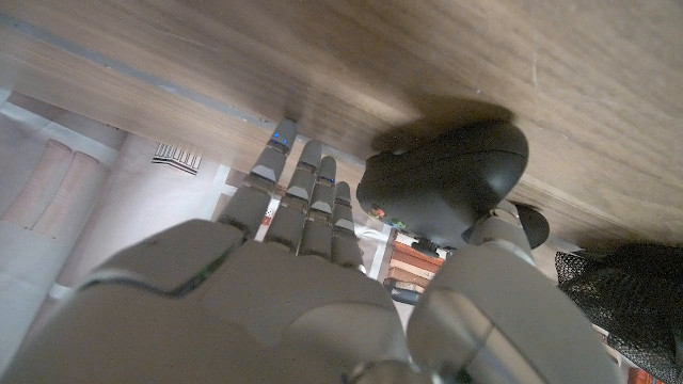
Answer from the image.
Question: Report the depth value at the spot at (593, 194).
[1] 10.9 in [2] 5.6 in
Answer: 2

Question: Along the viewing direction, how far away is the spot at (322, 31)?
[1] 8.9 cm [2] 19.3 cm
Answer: 1

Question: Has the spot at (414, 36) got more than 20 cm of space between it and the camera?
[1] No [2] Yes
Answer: 1

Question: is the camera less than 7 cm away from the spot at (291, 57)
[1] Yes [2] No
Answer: 2

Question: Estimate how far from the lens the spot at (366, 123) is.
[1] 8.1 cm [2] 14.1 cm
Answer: 2

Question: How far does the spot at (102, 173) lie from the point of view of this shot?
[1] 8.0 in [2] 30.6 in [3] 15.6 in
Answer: 3

